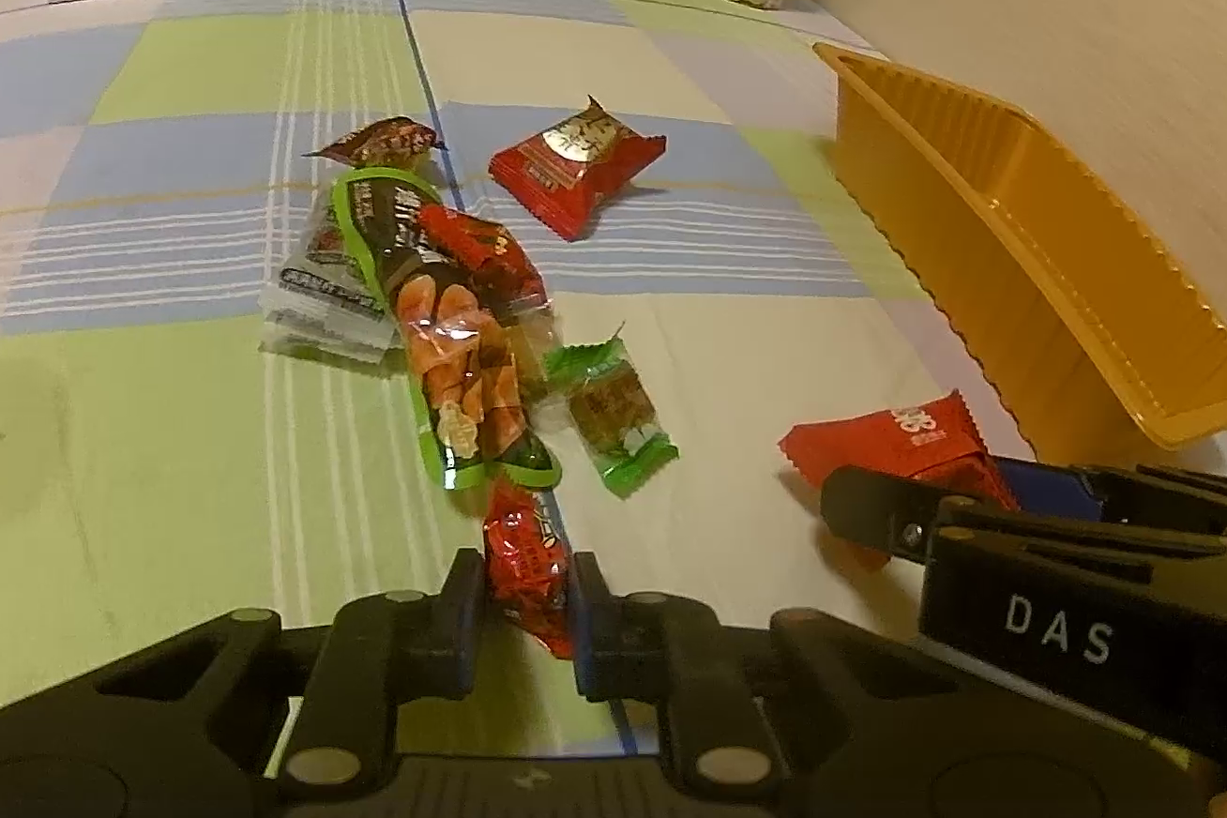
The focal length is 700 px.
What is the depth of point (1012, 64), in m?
0.43
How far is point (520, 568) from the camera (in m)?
0.15
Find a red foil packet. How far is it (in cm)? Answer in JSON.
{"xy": [560, 172], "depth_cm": 27.0}
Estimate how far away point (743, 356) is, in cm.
24.5
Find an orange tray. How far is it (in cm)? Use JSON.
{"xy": [1071, 325], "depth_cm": 19.1}
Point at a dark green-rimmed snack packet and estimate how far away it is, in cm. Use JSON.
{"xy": [613, 414], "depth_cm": 19.7}
